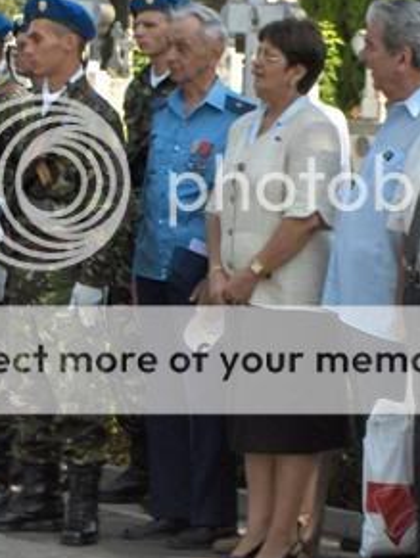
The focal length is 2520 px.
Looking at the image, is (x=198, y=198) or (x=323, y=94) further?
(x=323, y=94)

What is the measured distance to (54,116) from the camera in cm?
975

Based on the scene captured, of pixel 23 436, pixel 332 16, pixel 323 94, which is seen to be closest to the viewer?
pixel 23 436

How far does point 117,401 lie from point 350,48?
686 inches

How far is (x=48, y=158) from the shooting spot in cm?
973

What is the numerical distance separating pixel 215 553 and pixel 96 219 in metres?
1.36

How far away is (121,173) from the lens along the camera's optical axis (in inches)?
391

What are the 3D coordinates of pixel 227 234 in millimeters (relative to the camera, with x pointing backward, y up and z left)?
(-9329, 163, -64)

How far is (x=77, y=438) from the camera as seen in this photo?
9.81 metres

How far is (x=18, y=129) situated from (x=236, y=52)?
16235 millimetres

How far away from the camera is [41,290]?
982 centimetres

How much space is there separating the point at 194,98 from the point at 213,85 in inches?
3.6

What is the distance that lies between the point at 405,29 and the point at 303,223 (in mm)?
829

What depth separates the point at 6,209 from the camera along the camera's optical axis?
9861 mm

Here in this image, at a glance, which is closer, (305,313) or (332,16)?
(305,313)

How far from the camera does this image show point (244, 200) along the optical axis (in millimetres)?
9223

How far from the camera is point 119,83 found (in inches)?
1021

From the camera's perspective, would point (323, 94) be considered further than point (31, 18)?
Yes

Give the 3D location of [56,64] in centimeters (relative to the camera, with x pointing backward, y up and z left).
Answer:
(-979, 83, 60)

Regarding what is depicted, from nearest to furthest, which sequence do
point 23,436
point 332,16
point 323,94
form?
1. point 23,436
2. point 323,94
3. point 332,16

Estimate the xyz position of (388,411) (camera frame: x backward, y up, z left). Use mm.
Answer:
(-8657, -455, -613)

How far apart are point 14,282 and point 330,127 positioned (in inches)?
61.1

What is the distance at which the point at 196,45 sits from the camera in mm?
9782
